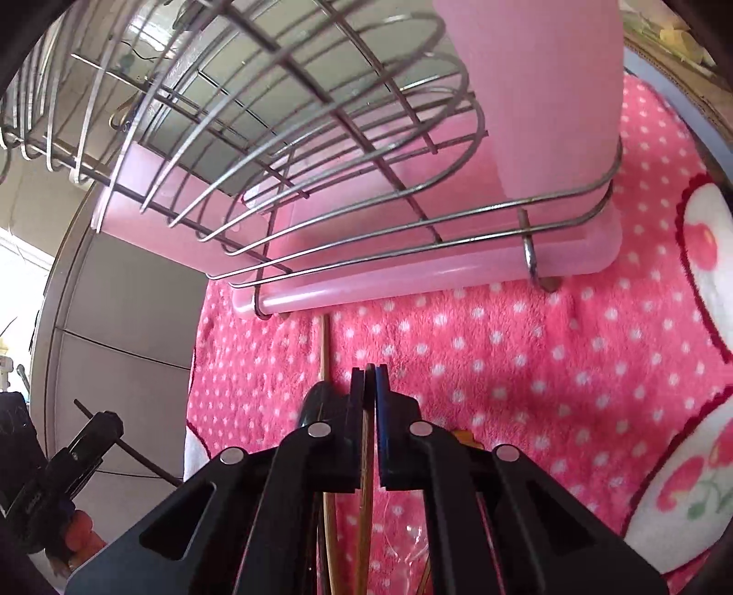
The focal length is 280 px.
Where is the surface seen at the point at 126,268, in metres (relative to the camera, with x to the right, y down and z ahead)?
(-0.726, -0.101, 0.611)

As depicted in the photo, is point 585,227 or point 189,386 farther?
point 189,386

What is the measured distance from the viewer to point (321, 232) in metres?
0.174

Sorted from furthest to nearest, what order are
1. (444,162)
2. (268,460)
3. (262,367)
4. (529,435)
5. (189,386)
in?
(189,386), (262,367), (444,162), (529,435), (268,460)

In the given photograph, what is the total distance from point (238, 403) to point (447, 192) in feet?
0.757

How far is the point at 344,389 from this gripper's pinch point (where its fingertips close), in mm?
48

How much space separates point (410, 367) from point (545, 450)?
8.6 centimetres

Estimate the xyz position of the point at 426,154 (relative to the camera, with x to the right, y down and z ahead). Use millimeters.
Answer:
(33, -83, 142)

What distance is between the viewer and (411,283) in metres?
0.132

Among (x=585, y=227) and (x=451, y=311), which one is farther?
(x=451, y=311)

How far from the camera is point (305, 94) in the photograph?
662 millimetres

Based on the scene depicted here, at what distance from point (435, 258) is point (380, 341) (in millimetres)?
66

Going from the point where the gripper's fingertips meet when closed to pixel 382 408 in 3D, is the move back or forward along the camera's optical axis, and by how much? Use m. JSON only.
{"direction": "back", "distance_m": 0.036}

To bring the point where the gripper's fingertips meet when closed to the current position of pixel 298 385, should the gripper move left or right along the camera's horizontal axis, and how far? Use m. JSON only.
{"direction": "left", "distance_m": 0.051}

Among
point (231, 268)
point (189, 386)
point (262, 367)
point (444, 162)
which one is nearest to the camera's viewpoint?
point (444, 162)

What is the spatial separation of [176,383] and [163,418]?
12.0cm

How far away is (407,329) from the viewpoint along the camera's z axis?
161mm

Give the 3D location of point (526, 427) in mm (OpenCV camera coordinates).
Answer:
(74, 59, 108)

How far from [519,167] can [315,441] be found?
4.26 inches

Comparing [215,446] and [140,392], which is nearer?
[215,446]

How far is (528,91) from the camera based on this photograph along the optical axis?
0.047 meters

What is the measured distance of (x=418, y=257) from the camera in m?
0.128

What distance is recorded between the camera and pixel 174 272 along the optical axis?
771 mm

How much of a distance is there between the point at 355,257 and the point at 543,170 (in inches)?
3.87

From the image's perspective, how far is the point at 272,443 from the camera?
0.187 m

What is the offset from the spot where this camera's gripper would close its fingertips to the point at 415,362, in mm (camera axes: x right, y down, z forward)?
(25, -3, 23)

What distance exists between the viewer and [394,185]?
8.8 centimetres
